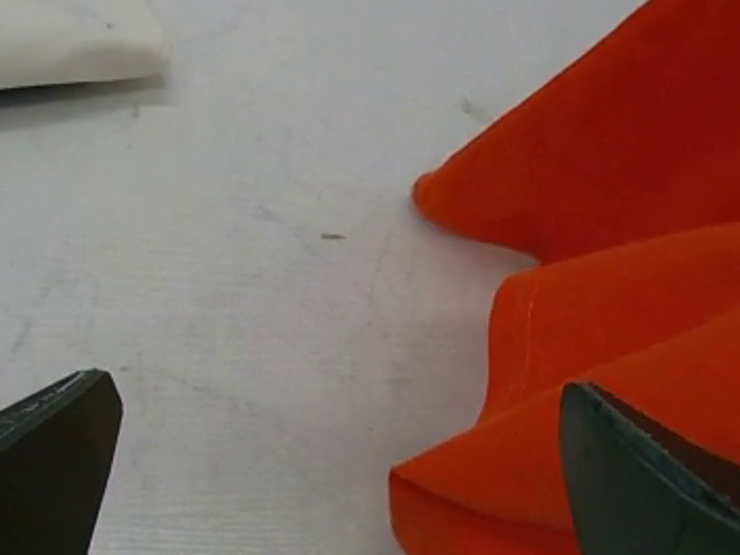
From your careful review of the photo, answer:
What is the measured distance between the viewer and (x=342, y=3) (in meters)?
0.508

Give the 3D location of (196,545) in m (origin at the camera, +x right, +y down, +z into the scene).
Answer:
(-0.072, 0.110, 0.335)

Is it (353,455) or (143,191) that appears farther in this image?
(143,191)

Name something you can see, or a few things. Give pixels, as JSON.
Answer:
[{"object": "orange hem", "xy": [533, 547]}]

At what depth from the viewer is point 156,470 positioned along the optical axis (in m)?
0.346

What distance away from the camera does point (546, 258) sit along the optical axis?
42.3 cm

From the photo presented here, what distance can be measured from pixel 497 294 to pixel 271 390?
115mm

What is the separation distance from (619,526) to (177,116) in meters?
0.373

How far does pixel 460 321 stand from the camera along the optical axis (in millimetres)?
415

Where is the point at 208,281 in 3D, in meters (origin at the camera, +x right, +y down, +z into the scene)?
(-0.077, 0.002, 0.396)

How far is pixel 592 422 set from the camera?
12.8 centimetres

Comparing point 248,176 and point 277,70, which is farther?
point 277,70

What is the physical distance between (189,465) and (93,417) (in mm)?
222

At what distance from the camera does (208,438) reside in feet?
1.174

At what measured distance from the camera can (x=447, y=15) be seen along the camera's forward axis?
0.523m

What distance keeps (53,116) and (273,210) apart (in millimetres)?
123

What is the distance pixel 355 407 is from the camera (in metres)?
0.380
